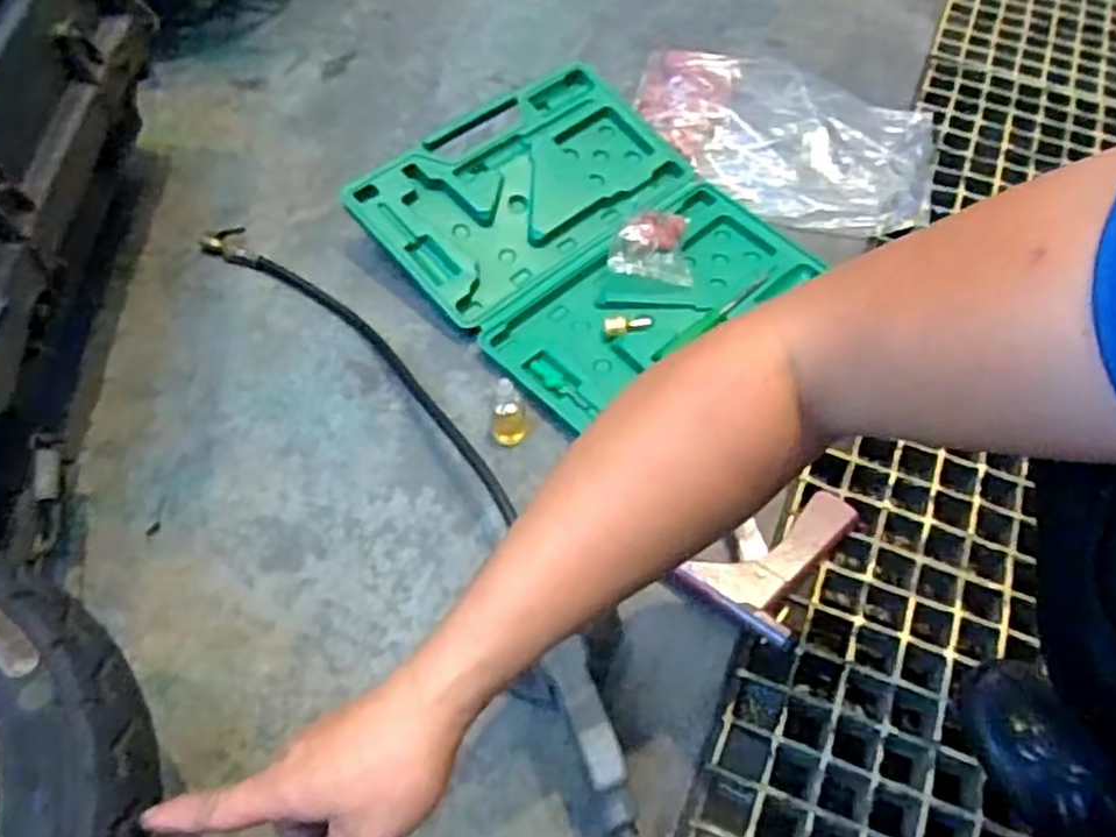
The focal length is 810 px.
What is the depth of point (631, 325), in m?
0.790
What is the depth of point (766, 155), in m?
0.947
